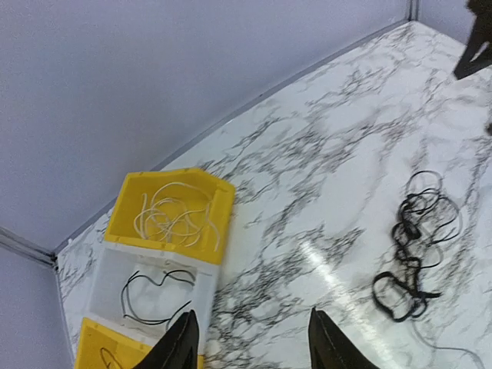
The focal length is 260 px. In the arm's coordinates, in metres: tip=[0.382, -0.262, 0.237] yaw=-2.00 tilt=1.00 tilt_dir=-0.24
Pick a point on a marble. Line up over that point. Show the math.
Marble: pixel (320, 161)
Going straight down, the gripper lands at: (307, 325)
Offset right in the picture: about 0.042 m
Offset up in the picture: about 0.237 m
Picture right, in the arm's axes = (cos(yaw), sin(yaw)) = (cos(-2.00), sin(-2.00)) = (-0.416, -0.909)
Picture up, in the arm's axes = (-sin(yaw), cos(yaw)) = (0.909, -0.416)
Move = offset right * picture right + offset up * picture up = 0.042 * (-0.416, -0.909) + 0.237 * (0.909, -0.416) = (0.198, -0.137) m
Goal = tip + move = (0.382, -0.262) + (0.198, -0.137) = (0.580, -0.399) m
Length of the move = sqrt(0.198^2 + (-0.137)^2) = 0.241 m
Lined up before the move (within 0.02 m)? 0.241 >= 0.02, so no
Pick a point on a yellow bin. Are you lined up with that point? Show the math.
Yellow bin: pixel (144, 182)
Going straight down, the gripper lands at: (307, 325)
Offset right in the picture: about -0.229 m
Offset up in the picture: about 0.211 m
Picture right, in the arm's axes = (cos(yaw), sin(yaw)) = (cos(-2.00), sin(-2.00)) = (-0.416, -0.909)
Picture up, in the arm's axes = (-sin(yaw), cos(yaw)) = (0.909, -0.416)
Move = offset right * picture right + offset up * picture up = -0.229 * (-0.416, -0.909) + 0.211 * (0.909, -0.416) = (0.287, 0.120) m
Goal = tip + move = (0.382, -0.262) + (0.287, 0.120) = (0.669, -0.142) m
Length of the move = sqrt(0.287^2 + 0.120^2) = 0.311 m
Lined up (within 0.02 m)? 0.311 >= 0.02, so no
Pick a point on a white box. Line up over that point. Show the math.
White box: pixel (152, 301)
Going straight down, the gripper lands at: (307, 325)
Offset right in the picture: about -0.231 m
Offset up in the picture: about 0.034 m
Picture right, in the arm's axes = (cos(yaw), sin(yaw)) = (cos(-2.00), sin(-2.00)) = (-0.416, -0.909)
Picture up, in the arm's axes = (-sin(yaw), cos(yaw)) = (0.909, -0.416)
Move = offset right * picture right + offset up * picture up = -0.231 * (-0.416, -0.909) + 0.034 * (0.909, -0.416) = (0.127, 0.196) m
Goal = tip + move = (0.382, -0.262) + (0.127, 0.196) = (0.509, -0.066) m
Length of the move = sqrt(0.127^2 + 0.196^2) = 0.234 m
Lined up before the move (within 0.02 m)? 0.234 >= 0.02, so no
